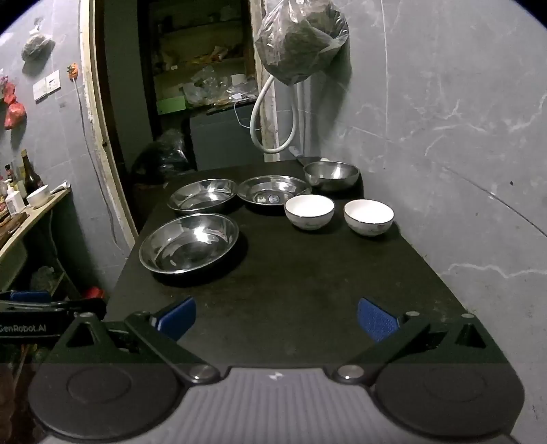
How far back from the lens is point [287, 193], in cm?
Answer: Maybe 56.7 centimeters.
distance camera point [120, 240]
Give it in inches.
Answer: Close to 43.5 inches.
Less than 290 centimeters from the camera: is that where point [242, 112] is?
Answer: Yes.
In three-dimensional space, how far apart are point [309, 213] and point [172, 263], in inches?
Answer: Around 9.9 inches.
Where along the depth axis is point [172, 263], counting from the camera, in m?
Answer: Roughly 0.374 meters.
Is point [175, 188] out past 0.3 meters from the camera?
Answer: Yes.
